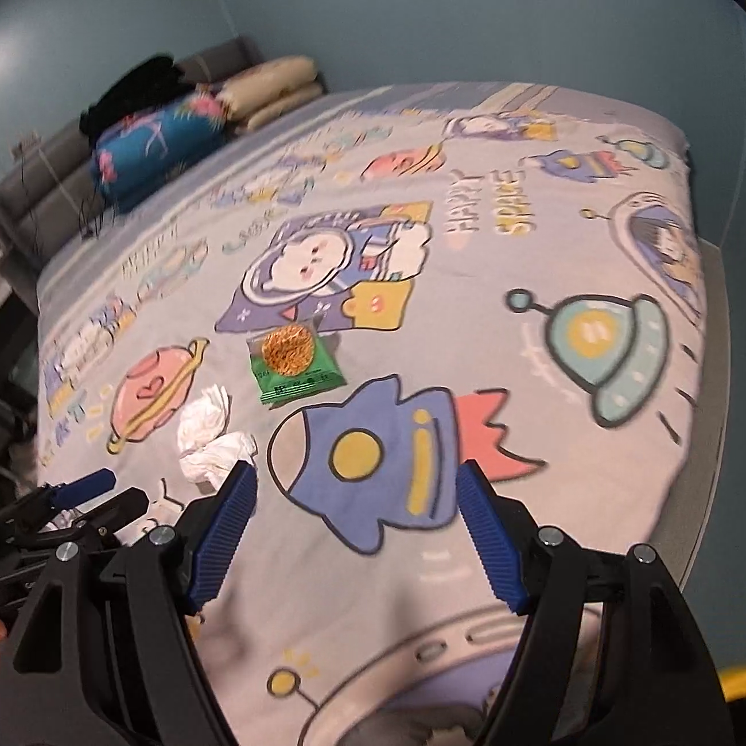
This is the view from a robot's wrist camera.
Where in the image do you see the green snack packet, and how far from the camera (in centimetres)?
(295, 367), 30.7 centimetres
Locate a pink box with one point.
Pink box not found.
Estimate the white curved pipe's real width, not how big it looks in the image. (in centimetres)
White curved pipe not visible.
